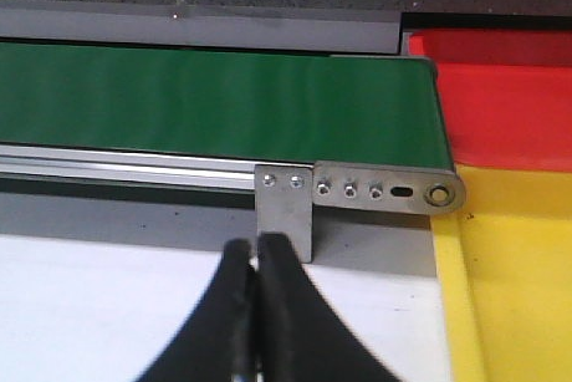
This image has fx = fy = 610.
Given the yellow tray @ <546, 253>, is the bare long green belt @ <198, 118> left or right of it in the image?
left
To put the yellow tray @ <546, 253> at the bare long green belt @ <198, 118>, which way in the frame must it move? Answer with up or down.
up
